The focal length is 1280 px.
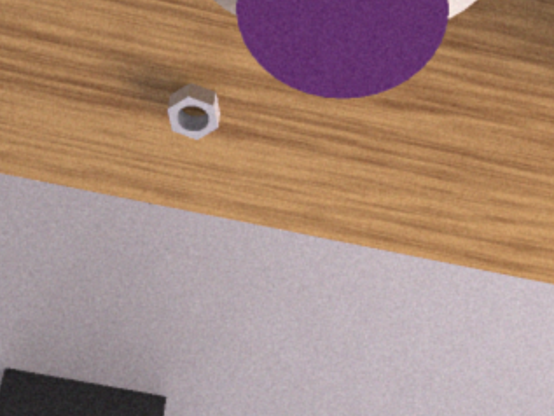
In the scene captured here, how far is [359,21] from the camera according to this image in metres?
0.18

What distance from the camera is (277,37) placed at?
0.18 meters

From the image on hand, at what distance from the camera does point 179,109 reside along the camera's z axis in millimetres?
351

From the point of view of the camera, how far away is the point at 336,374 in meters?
1.71

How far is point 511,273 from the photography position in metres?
0.40

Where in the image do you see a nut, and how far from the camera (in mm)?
(189, 121), 358 mm
